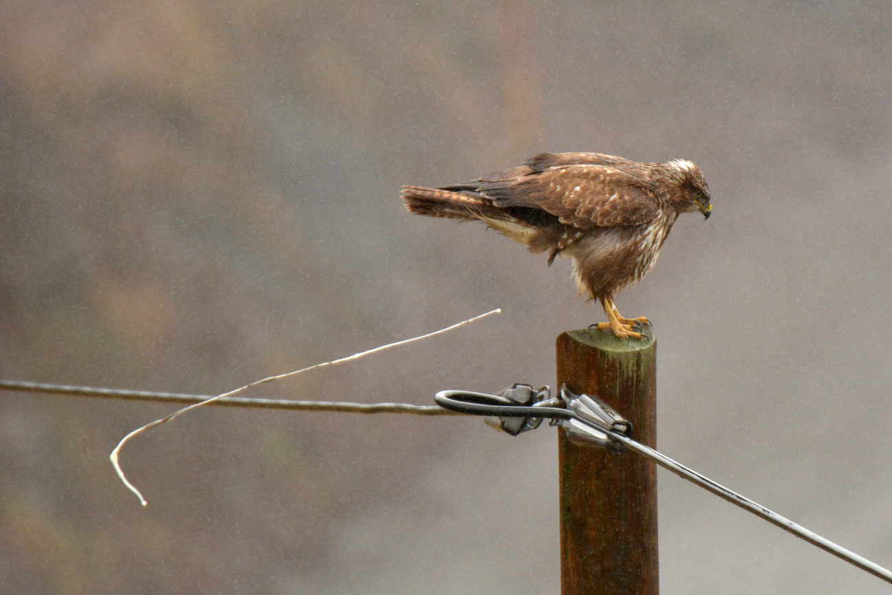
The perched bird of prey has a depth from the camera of 196 cm.
